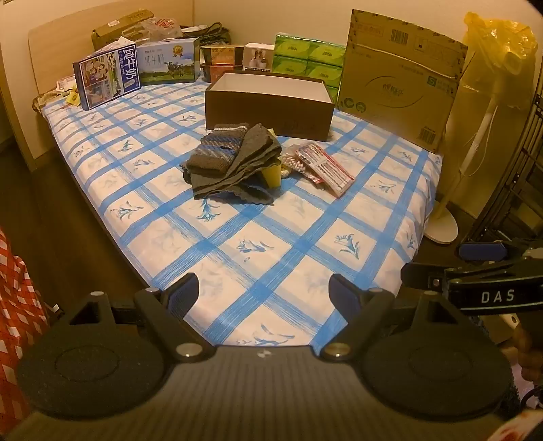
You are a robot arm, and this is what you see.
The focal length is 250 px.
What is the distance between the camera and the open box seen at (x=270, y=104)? It's roughly 60.7 centimetres from the lens.
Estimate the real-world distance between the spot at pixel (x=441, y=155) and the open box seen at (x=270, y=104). Close to 63.2 centimetres.
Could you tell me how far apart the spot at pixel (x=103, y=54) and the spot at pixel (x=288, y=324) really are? Estimated: 111.8 centimetres.
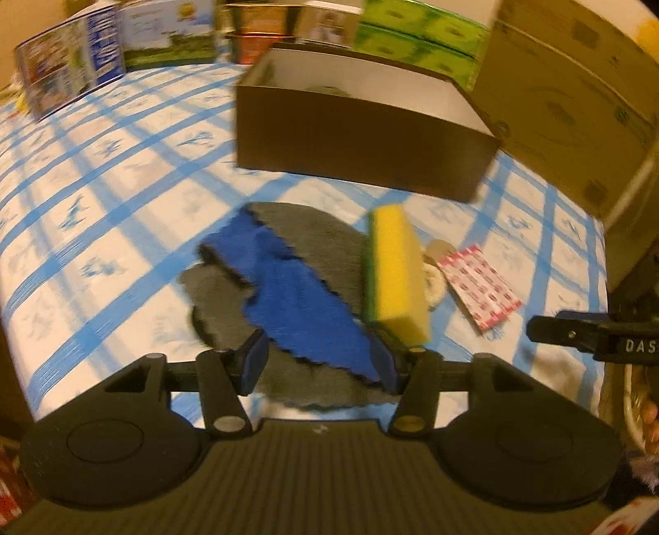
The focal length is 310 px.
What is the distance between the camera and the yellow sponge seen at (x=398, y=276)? It's roughly 22.8 centimetres from the lens.
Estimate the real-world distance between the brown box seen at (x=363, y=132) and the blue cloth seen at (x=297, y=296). Close to 20.8 centimetres.
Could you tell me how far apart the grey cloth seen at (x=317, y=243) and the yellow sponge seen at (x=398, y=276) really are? Estimated: 8.1 centimetres.
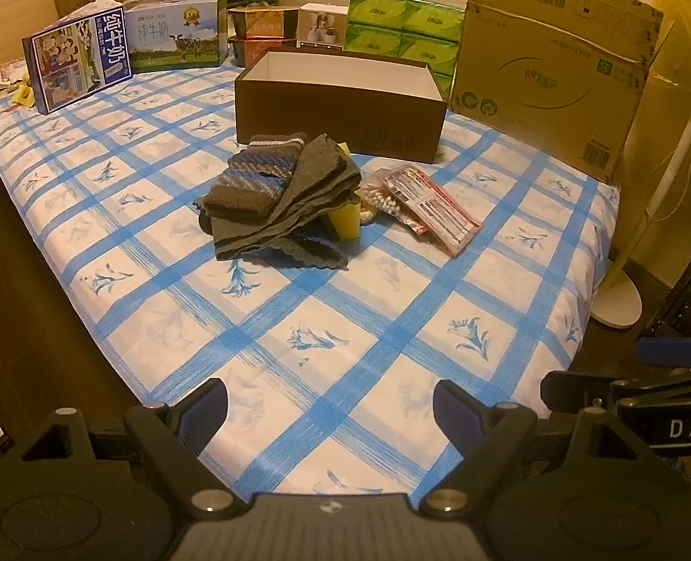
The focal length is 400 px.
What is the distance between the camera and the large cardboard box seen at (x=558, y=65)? It's roughly 63.0 centimetres from the lens.
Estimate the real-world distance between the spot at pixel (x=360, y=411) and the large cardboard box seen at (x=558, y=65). Close to 73.8 centimetres.
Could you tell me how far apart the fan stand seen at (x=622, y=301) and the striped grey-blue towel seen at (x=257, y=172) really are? Estimated: 122.5 centimetres.
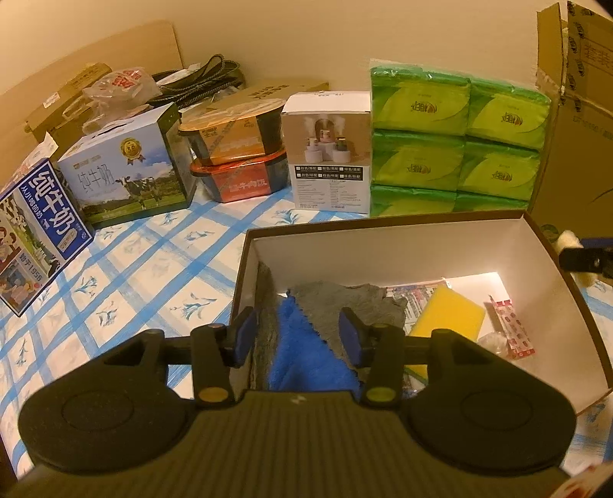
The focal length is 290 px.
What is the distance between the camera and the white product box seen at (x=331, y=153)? It's roughly 41.9 centimetres from the lens.
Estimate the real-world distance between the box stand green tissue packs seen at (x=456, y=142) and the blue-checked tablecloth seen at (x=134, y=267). Close to 55.0 centimetres.
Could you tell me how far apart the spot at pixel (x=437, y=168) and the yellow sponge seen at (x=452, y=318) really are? Estimated: 20.7 centimetres.
